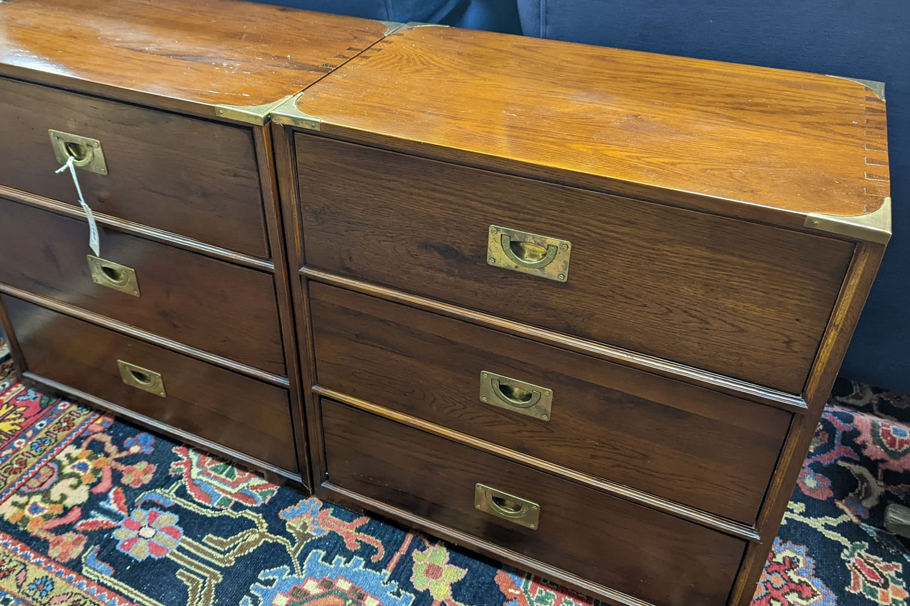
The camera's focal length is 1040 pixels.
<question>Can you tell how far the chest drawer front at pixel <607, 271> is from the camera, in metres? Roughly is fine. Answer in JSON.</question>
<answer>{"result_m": 1.08}</answer>
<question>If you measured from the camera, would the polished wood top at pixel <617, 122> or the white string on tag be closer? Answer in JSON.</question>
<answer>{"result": "polished wood top"}</answer>
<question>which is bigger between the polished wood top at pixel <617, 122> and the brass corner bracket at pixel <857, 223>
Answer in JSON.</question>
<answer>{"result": "polished wood top"}</answer>
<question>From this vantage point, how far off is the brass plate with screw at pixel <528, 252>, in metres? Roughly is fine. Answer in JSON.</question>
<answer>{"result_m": 1.12}</answer>
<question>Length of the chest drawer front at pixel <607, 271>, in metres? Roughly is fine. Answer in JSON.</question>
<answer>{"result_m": 0.57}</answer>
